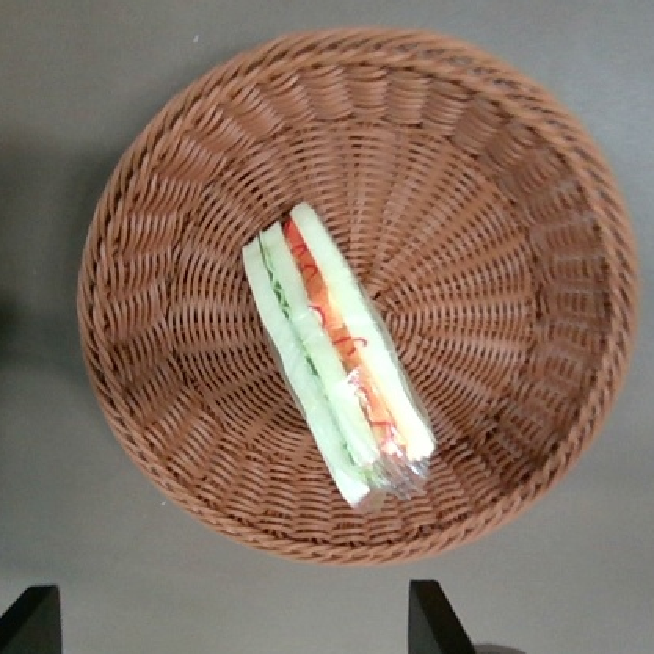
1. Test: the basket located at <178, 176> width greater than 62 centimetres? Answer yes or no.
No.
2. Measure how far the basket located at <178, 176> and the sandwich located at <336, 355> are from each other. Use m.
0.127
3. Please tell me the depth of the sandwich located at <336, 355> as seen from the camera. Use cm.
27.9
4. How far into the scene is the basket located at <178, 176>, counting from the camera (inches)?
12.3
